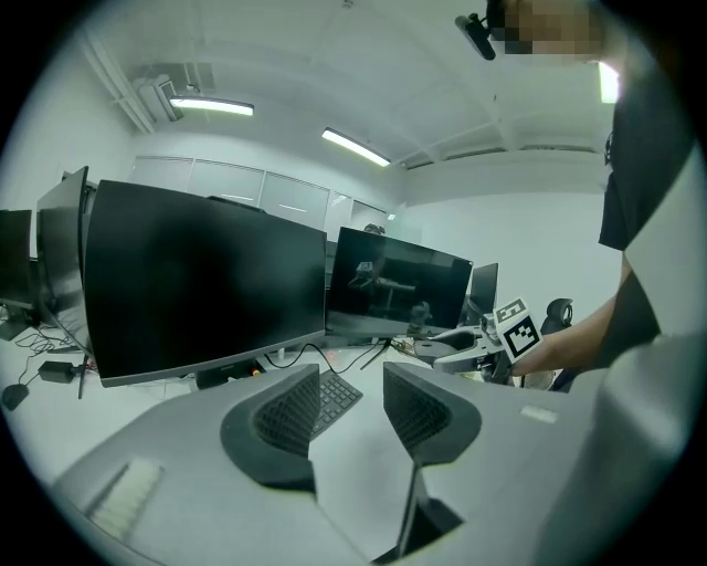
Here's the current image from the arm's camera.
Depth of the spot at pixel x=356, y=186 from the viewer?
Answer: Close to 313.6 cm.
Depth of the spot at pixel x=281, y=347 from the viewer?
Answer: Close to 38.2 cm.
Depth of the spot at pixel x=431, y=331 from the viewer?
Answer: Close to 67.8 cm.
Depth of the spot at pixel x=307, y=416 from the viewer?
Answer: Close to 9.0 cm.
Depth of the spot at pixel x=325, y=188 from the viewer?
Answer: Close to 285.1 cm.
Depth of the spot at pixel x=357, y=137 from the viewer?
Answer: Close to 269.3 cm.
